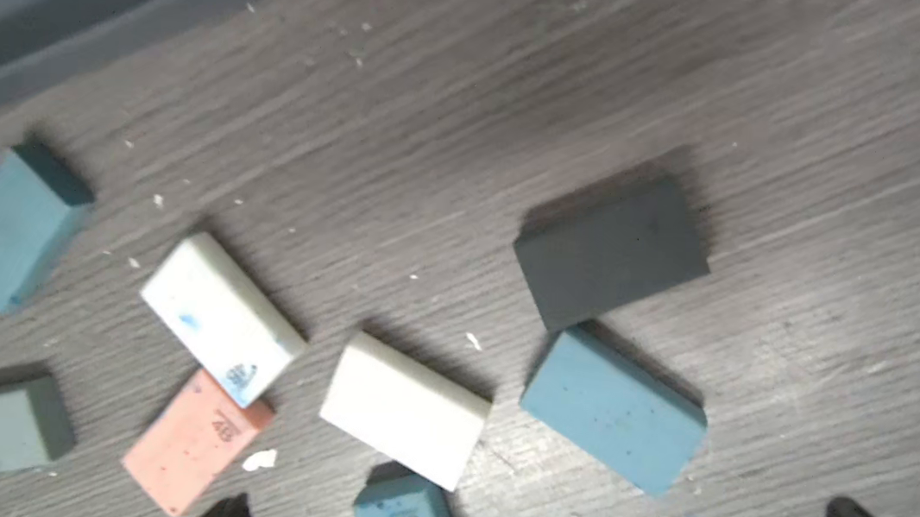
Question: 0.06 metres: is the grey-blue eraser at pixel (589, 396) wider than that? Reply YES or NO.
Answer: NO.

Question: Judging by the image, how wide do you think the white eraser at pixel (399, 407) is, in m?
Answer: 0.027 metres.

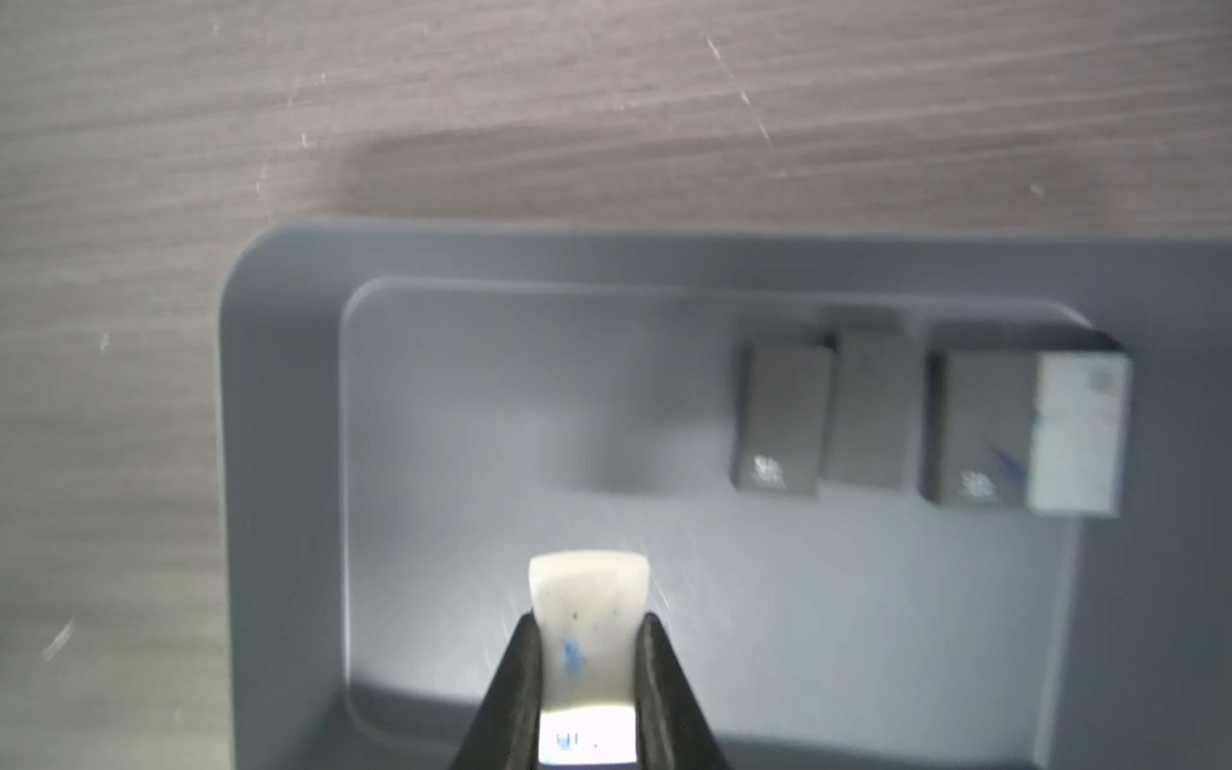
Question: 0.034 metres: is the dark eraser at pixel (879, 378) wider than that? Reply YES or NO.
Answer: NO.

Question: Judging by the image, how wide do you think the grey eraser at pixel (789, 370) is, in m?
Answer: 0.026 metres.

